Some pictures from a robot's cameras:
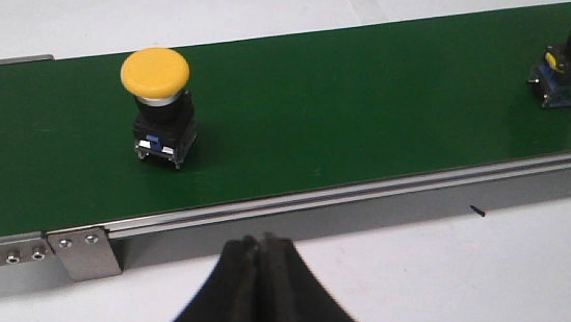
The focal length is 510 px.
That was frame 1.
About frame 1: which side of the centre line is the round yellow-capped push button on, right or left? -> left
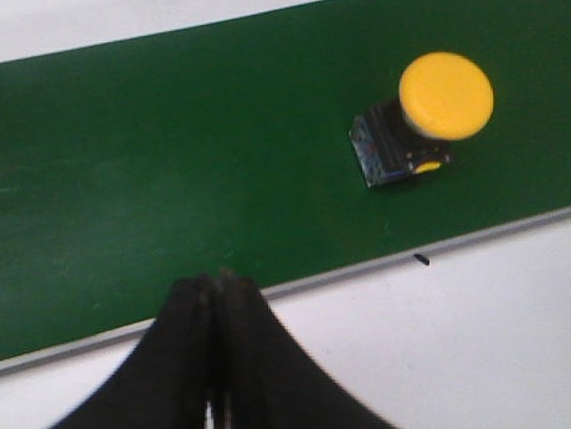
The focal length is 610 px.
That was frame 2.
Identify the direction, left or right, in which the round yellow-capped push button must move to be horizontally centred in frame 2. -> left
